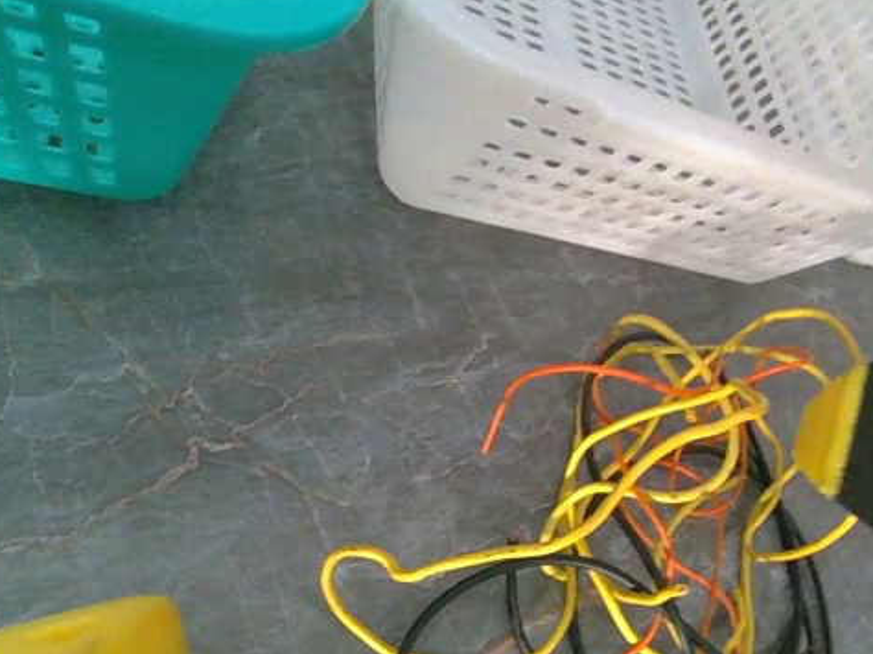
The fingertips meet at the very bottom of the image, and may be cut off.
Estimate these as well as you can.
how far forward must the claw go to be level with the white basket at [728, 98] 35.4 centimetres or so.
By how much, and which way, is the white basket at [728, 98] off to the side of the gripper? From here, 10.5 centimetres right.
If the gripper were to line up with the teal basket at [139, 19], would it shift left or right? It's left for the teal basket at [139, 19].
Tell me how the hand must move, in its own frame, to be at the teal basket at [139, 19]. It's 6.9 centimetres left, 7.1 centimetres up and 6.7 centimetres forward in the gripper's frame.
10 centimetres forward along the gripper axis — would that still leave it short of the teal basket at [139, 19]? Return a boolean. false
